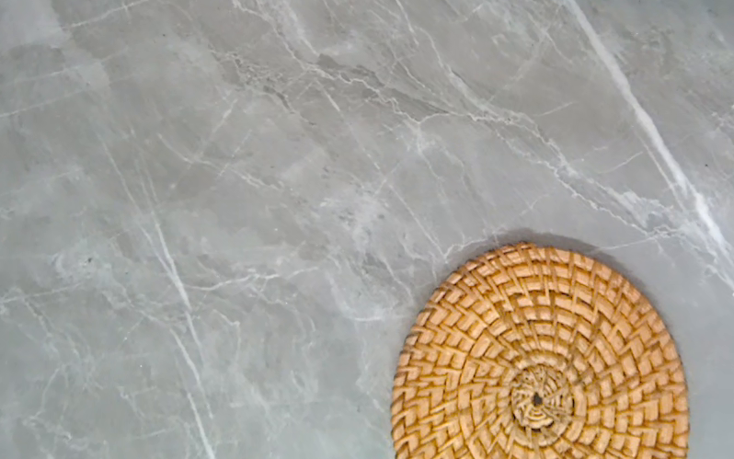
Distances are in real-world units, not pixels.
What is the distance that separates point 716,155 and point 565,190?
0.060 meters

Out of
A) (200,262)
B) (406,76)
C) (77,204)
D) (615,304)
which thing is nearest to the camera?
(615,304)

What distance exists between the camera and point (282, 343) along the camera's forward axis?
26.9 cm

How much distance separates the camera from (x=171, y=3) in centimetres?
31.4

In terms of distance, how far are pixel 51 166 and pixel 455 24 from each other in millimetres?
193

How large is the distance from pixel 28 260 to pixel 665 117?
28.0cm

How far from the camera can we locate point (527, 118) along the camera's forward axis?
0.243 m

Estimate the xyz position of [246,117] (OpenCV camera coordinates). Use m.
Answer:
(-0.050, -0.048, 0.291)

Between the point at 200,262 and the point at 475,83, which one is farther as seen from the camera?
the point at 200,262

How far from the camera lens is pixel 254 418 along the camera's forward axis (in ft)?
0.883

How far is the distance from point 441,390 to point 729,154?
0.138 m

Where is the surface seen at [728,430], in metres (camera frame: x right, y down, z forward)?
(0.126, 0.067, 0.202)

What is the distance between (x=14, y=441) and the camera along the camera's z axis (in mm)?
307

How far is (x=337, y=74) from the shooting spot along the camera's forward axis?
27.7 centimetres

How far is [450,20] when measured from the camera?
0.857ft

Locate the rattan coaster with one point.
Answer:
[540,411]

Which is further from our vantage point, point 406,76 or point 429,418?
point 406,76

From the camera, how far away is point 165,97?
12.09 inches
